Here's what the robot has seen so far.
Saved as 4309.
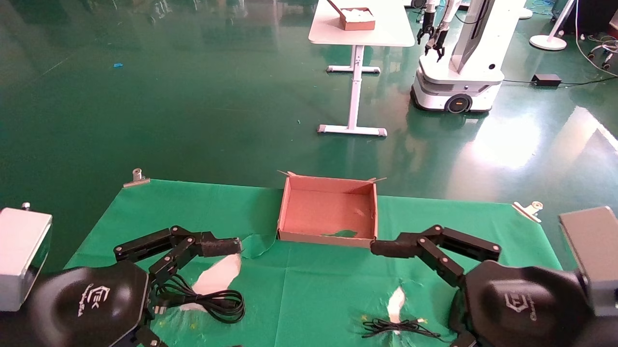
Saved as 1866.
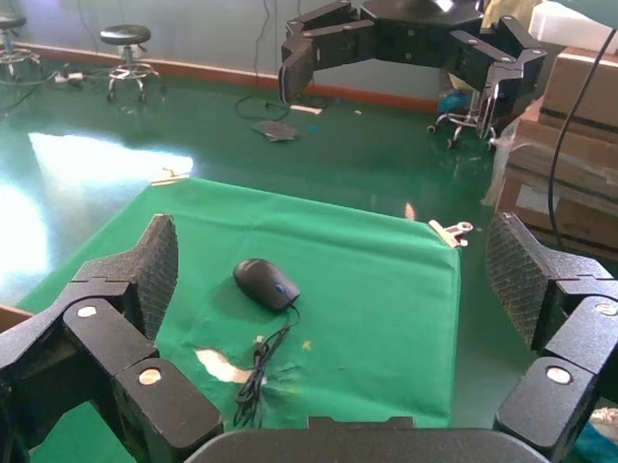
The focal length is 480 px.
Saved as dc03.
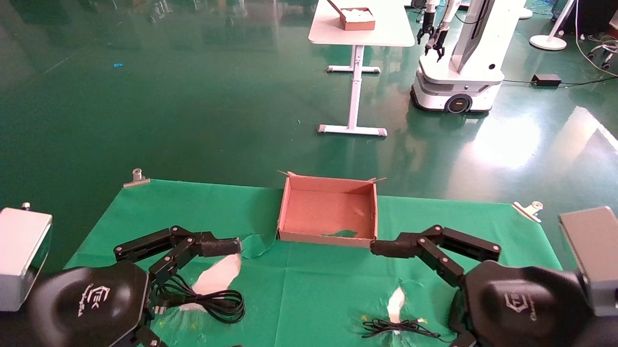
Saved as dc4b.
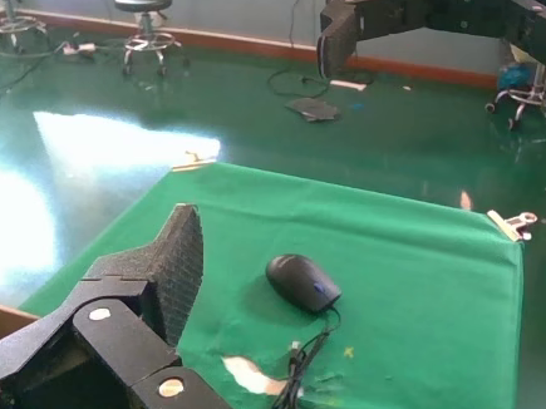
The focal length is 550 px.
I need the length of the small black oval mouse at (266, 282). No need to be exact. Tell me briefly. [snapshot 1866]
Around 10 cm, longest side.
